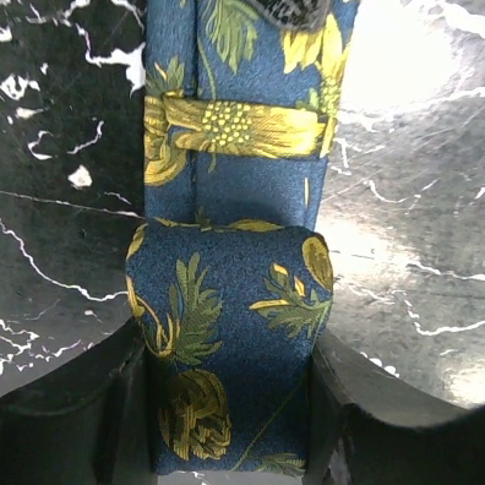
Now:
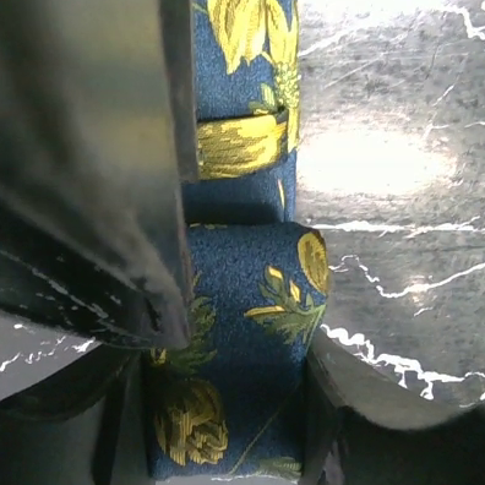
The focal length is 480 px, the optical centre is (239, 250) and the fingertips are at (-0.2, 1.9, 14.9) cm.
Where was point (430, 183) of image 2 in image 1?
[475, 236]
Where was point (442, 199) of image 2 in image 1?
[482, 252]
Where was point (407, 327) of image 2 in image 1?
[433, 365]
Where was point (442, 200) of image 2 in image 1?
[482, 253]
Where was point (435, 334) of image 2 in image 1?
[456, 376]
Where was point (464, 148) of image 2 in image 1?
out of view
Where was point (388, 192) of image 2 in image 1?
[439, 239]
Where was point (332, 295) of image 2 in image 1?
[376, 325]
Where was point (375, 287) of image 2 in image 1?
[413, 323]
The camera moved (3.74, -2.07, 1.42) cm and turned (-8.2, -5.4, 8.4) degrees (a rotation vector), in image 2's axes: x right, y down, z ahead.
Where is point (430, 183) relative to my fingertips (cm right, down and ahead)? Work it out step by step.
Match in image 1: (475, 236)
Lens distortion: small
Corrected for the turn = (475, 236) rotated by (8.2, 5.4, -8.4) degrees = (529, 123)
Disparity in x = 529 - 430 = 99 px
Pixels from centre = 529 - 239 = 290 px
Depth = (focal length · move right - pixels from centre · move ahead) / disparity = (480 · 3.74 - 290 · 1.42) / 99 = (1795.2 - 411.8) / 99 = 1383.4 / 99 = 14.0 cm
Right of the camera = (x - centre x) · depth / focal length = (430 - 239) · 14.0 / 480 = 5.6 cm
Down from the camera = (y - centre y) · depth / focal length = (183 - 250) · 14.0 / 480 = -2.0 cm
From the fingertips = (right, down, depth) - fingertips = (5.6, -2.0, 14.0) - (-0.2, 1.9, 14.9) = (5.8, -3.9, -0.9) cm
Between the fingers? no
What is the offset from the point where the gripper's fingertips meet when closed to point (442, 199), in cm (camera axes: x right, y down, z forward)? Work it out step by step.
Match in image 1: (482, 252)
Lens distortion: small
Corrected for the turn = (482, 252) rotated by (8.2, 5.4, -8.4) degrees = (538, 139)
Disparity in x = 538 - 442 = 96 px
Pixels from centre = 538 - 239 = 299 px
Depth = (focal length · move right - pixels from centre · move ahead) / disparity = (480 · 3.74 - 299 · 1.42) / 96 = (1795.2 - 424.58) / 96 = 1370.62 / 96 = 14.3 cm
Right of the camera = (x - centre x) · depth / focal length = (442 - 239) · 14.3 / 480 = 6.0 cm
Down from the camera = (y - centre y) · depth / focal length = (199 - 250) · 14.3 / 480 = -1.5 cm
From the fingertips = (right, down, depth) - fingertips = (6.0, -1.5, 14.3) - (-0.2, 1.9, 14.9) = (6.2, -3.4, -0.6) cm
Between the fingers? no
